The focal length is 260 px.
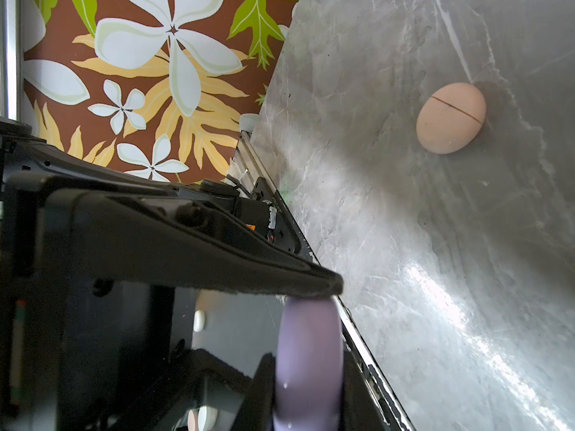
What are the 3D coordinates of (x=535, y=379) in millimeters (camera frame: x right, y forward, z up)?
(145, 143, -90)

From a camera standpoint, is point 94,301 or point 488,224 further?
point 488,224

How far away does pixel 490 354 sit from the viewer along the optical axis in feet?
0.537

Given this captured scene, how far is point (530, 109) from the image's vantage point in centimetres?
16.6

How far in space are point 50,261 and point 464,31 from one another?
29.8 centimetres

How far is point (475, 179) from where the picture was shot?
0.188 metres

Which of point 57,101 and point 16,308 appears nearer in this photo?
point 16,308

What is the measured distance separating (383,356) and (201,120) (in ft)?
1.896

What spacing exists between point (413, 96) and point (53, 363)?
292 mm

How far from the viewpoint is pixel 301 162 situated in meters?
0.403

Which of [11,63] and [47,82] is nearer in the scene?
[11,63]

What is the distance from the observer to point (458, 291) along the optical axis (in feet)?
0.611

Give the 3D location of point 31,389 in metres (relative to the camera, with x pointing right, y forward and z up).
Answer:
(-0.075, 0.079, -0.048)

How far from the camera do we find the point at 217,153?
2.202ft

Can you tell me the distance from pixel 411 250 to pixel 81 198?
0.739ft

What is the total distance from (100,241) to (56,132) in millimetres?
622

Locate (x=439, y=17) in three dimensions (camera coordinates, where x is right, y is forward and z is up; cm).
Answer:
(14.0, 23.4, 16.9)

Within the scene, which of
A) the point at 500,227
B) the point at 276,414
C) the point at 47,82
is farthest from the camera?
the point at 47,82

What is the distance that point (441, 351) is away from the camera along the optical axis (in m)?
0.190

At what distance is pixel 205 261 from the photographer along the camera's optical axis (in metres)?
0.078

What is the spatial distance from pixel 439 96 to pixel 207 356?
0.768ft

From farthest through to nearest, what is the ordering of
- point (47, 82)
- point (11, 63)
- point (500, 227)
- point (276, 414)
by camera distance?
1. point (47, 82)
2. point (11, 63)
3. point (500, 227)
4. point (276, 414)

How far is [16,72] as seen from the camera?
0.449 metres
